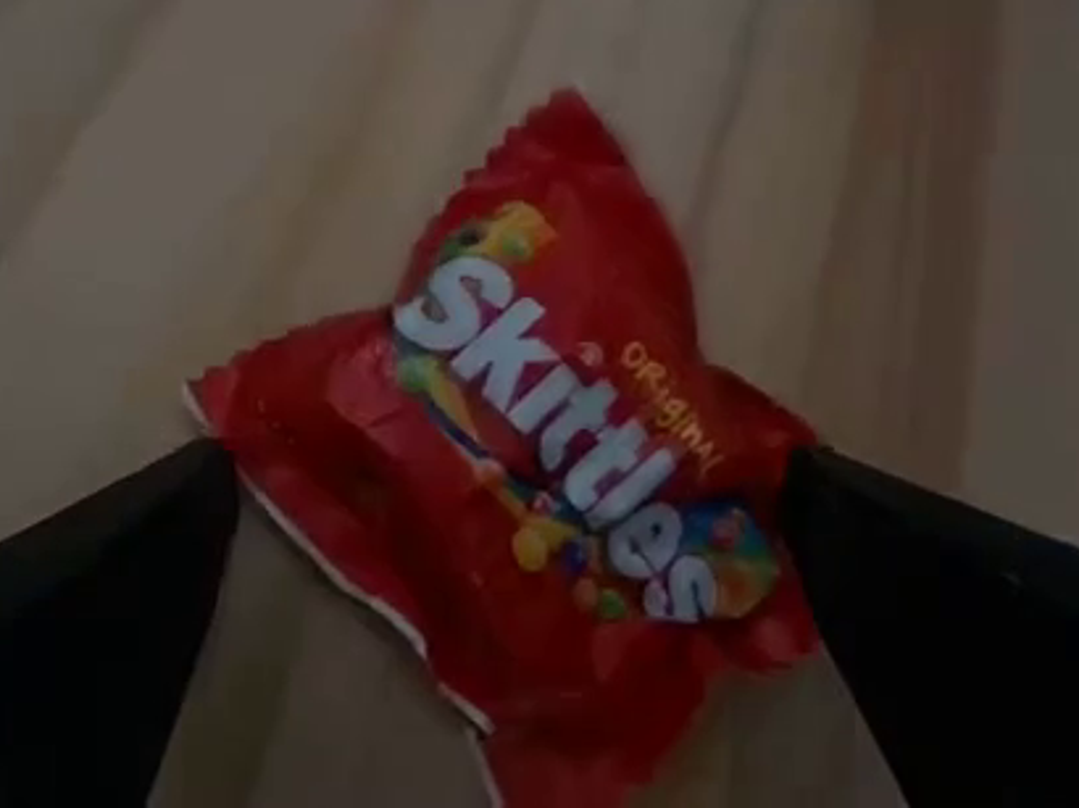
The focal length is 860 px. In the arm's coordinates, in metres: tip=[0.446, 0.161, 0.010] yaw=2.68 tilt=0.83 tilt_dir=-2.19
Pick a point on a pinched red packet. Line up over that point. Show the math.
Pinched red packet: at (506, 456)
Where the gripper would land: (519, 490)
Error right in the image ≈ -0.003 m
Error up in the image ≈ 0.002 m
Image right, in the arm's axes = (cos(yaw), sin(yaw)) = (cos(2.68), sin(2.68)) = (-0.895, 0.445)
Image up, in the arm's axes = (-sin(yaw), cos(yaw)) = (-0.445, -0.895)
Move = error right · image right + error up · image up = -0.003 · (-0.895, 0.445) + 0.002 · (-0.445, -0.895) = (0.002, -0.003) m
Target = tip + move = (0.446, 0.161) + (0.002, -0.003) = (0.448, 0.158) m
Distance to move = √(0.002² + (-0.003)²) = 0.004 m
Lined up before moving (within 0.02 m)? 0.004 < 0.02, so yes
